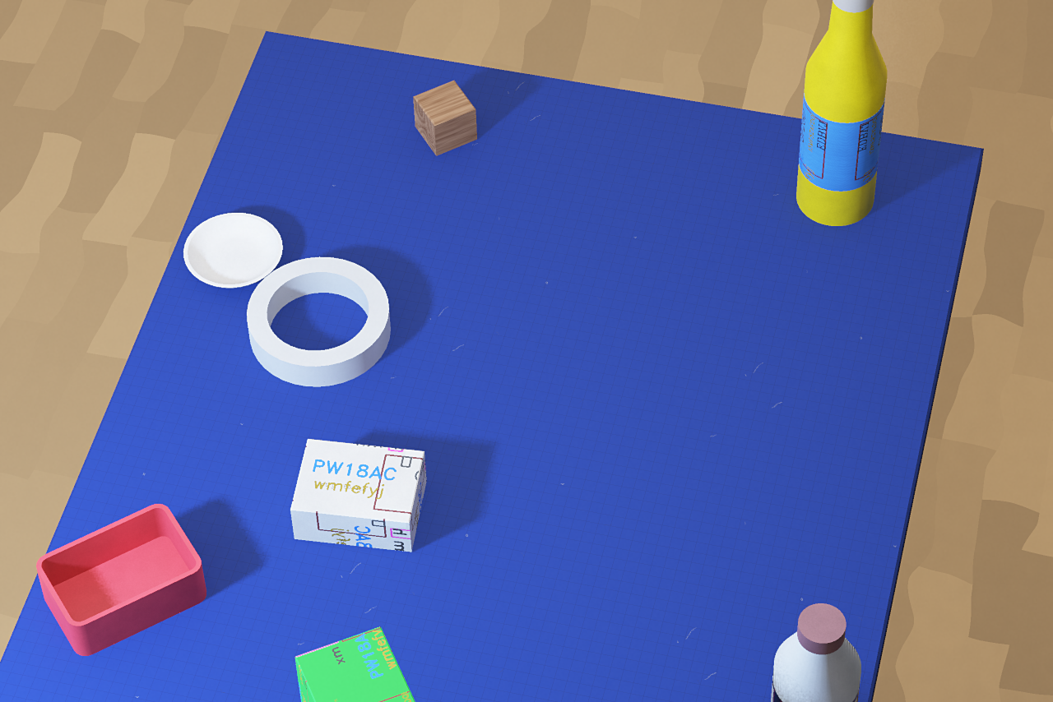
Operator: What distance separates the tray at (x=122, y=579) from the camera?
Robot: 2.10 metres
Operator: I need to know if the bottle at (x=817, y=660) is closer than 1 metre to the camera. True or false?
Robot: false
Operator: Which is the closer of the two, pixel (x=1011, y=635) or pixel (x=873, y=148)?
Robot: pixel (x=873, y=148)
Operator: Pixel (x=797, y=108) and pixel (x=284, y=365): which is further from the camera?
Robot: pixel (x=797, y=108)
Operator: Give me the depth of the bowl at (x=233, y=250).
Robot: 2.28 metres
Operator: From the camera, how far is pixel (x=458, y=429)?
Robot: 2.18 metres
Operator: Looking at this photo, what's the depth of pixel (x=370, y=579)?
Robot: 2.09 metres
